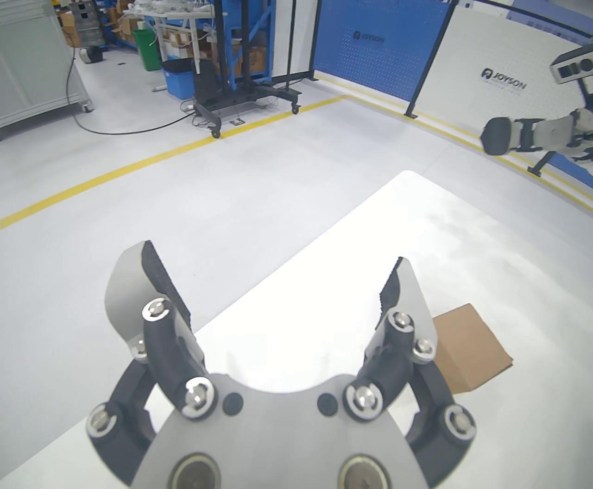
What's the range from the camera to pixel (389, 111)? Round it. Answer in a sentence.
I'd estimate 266 cm.
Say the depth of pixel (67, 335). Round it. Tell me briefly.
83 cm, roughly.
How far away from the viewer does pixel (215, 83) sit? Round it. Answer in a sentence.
It's 185 cm away.
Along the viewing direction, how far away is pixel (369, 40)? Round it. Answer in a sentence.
It's 249 cm away.
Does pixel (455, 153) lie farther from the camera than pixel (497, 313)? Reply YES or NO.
YES
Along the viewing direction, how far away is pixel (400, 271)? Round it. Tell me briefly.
About 11 cm.
